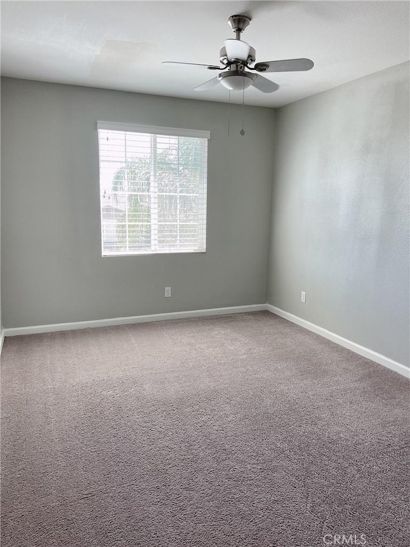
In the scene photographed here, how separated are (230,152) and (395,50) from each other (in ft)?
6.84

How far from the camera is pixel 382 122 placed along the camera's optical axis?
3.28 m

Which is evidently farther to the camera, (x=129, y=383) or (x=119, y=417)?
(x=129, y=383)

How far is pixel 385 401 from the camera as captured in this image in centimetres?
277

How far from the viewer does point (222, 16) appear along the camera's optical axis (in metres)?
2.29

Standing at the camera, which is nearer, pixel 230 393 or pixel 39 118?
pixel 230 393

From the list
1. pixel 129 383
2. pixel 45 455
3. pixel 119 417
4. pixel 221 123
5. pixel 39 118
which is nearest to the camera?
pixel 45 455

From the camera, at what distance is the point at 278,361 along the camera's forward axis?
11.2 feet

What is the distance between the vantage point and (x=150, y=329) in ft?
13.7

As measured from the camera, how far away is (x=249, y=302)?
4984 millimetres

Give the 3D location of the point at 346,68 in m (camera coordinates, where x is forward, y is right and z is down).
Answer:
(3.21, 1.17, -1.69)

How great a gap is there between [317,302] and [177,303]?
1585 millimetres

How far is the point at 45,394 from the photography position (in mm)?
2773

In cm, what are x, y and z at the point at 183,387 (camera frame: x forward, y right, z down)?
(291, -16, 85)

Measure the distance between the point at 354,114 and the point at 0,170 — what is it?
3.33 meters

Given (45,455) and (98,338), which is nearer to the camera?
(45,455)

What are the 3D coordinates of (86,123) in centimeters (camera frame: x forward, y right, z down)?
(390, -119, -150)

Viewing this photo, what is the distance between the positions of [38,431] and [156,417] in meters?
0.71

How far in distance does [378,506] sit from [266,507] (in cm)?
52

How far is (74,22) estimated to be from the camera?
2402 mm

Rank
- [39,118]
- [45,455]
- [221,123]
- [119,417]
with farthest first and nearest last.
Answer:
[221,123] > [39,118] > [119,417] > [45,455]

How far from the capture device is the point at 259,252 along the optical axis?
4.92m

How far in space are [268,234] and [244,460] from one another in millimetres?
3278
